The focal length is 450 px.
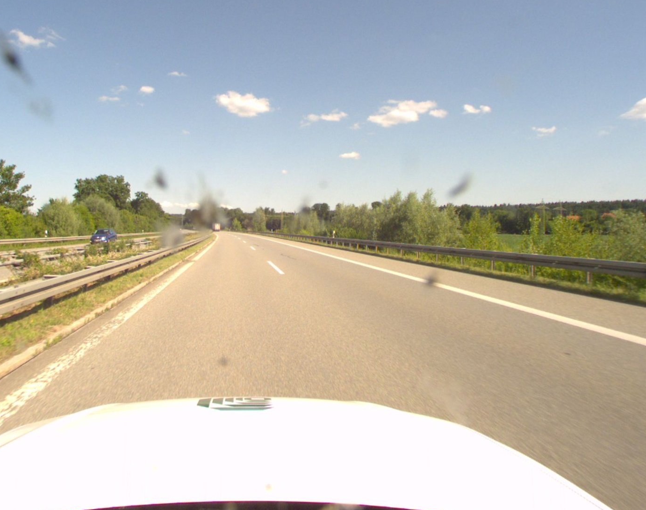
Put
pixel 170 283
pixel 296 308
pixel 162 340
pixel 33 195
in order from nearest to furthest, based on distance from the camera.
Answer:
1. pixel 162 340
2. pixel 296 308
3. pixel 170 283
4. pixel 33 195

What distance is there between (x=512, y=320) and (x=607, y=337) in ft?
4.23

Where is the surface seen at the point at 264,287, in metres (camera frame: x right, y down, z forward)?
(-1.58, 0.83, 11.66)

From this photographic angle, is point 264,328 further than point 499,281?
No

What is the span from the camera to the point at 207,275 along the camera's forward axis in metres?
14.6

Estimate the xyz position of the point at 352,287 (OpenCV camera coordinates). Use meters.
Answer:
(0.61, 0.80, 11.92)

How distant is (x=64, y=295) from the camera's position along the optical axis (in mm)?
8524

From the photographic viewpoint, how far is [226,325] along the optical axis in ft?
23.1

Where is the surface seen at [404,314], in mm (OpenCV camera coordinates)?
(1316, 1003, 8507)

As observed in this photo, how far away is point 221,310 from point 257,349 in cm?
297

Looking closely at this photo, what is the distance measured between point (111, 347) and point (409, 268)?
13212mm

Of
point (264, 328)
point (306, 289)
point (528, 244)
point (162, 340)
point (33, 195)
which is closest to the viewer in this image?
point (162, 340)

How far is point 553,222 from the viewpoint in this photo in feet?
75.6

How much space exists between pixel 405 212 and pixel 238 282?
28.9m

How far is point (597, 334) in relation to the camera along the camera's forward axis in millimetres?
7267

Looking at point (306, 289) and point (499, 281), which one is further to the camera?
point (499, 281)

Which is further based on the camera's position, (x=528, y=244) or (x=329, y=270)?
(x=528, y=244)

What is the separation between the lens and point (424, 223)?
120ft

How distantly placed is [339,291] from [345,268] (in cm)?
630

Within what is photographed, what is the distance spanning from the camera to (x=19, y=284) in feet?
21.4

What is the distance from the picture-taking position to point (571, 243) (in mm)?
22955

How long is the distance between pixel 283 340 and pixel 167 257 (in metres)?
16.4

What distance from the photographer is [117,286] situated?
34.4 feet
